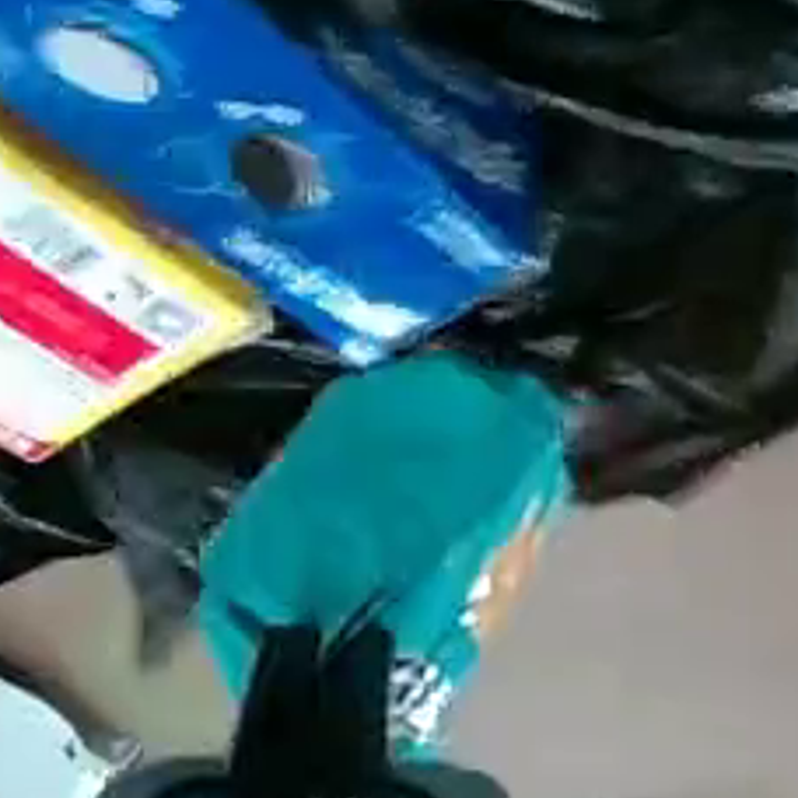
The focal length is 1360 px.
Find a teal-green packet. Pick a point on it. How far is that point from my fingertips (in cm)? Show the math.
Where the fingertips would meet: pixel (329, 698), depth ≈ 15.6 cm
Teal-green packet: pixel (369, 512), depth ≈ 16.9 cm
Ahead = object depth − fingertip depth = 16.9 − 15.6 = 1.3 cm
Right of the fingertips ≈ 0.4 cm
Down from the fingertips ≈ -1.9 cm
Straight-line distance = √(ahead² + right² + down²) = √(1.3² + 0.4² + (-1.9)²) = 2.3 cm
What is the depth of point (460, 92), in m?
0.305
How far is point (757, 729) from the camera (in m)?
0.599
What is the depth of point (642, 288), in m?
0.354
